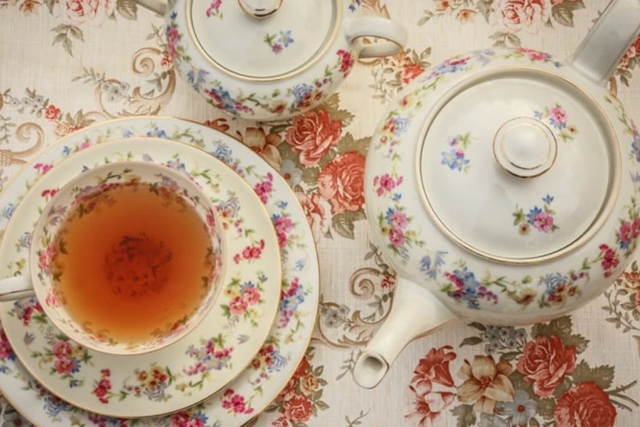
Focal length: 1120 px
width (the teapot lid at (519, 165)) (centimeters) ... 10.5
